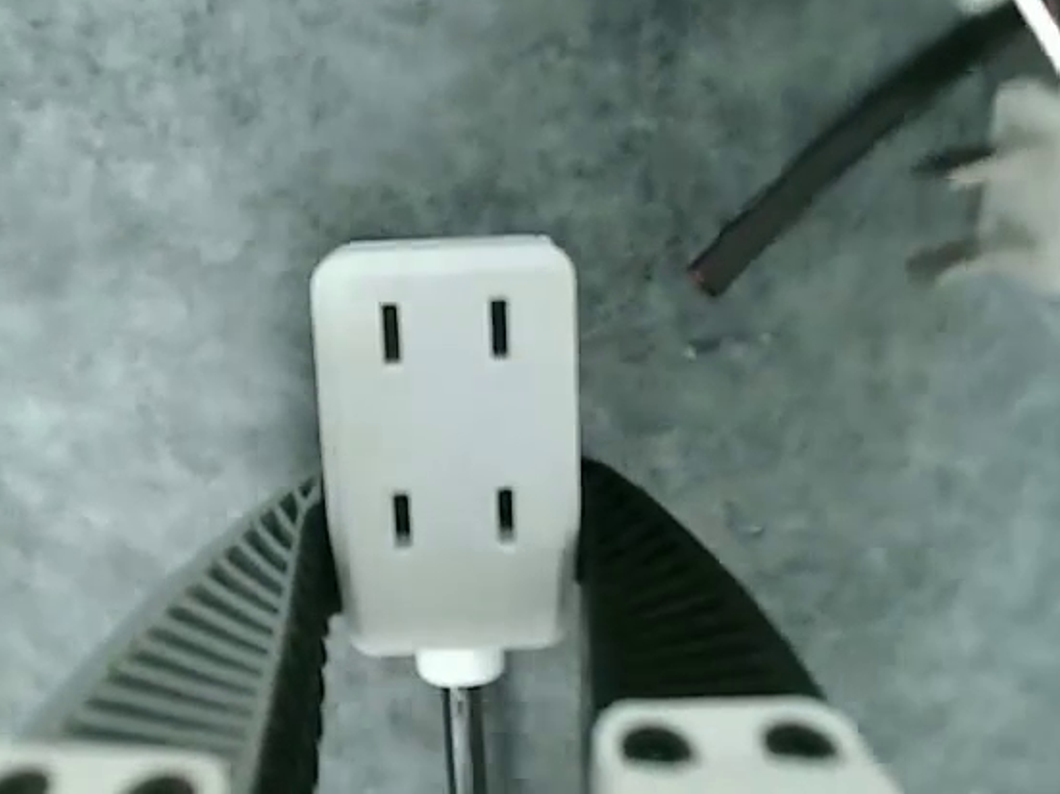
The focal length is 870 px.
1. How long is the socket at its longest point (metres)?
0.048 meters
